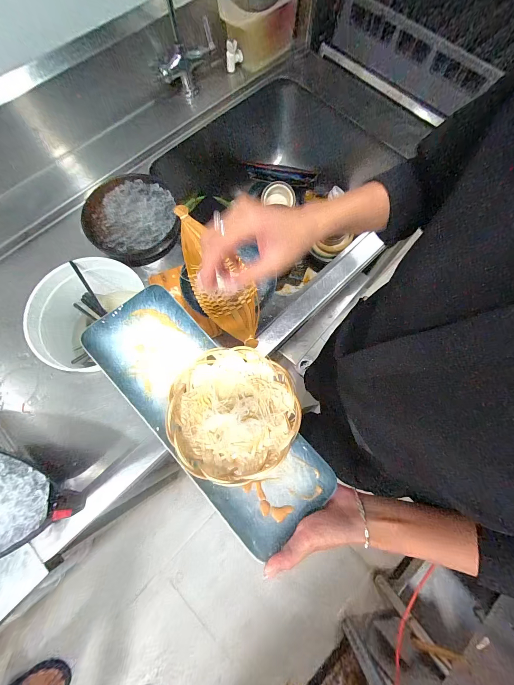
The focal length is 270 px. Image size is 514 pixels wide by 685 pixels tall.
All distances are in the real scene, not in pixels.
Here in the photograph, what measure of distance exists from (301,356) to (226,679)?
48.28 inches

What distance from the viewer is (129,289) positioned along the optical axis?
67.8 centimetres

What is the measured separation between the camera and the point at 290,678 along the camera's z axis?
3.324 ft

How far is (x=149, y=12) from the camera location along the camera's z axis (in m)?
0.564

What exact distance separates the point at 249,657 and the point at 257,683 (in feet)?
0.255

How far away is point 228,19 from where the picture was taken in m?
0.618

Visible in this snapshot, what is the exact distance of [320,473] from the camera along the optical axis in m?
0.325

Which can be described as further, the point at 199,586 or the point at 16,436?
the point at 199,586

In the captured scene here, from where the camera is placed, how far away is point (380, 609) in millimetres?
1076

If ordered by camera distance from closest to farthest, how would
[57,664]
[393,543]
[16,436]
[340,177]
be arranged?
[393,543] < [16,436] < [340,177] < [57,664]

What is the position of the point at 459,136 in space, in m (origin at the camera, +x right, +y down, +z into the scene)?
(0.527, -0.535, 0.713)

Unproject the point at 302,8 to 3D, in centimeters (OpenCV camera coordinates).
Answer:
(12.5, -91.6, 75.3)

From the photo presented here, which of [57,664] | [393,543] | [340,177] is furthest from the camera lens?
[57,664]

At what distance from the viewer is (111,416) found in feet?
1.650

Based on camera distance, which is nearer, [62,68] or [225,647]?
[62,68]

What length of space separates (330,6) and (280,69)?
0.319 m

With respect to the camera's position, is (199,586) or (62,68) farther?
(199,586)

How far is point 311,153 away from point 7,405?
3.633ft

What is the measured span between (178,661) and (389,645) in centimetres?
77.4

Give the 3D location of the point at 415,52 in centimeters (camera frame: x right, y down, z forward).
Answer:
(40.4, -73.8, 69.9)

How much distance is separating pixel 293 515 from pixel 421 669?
1360 mm

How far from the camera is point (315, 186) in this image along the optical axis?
0.853 meters

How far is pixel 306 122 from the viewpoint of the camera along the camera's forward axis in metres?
0.872
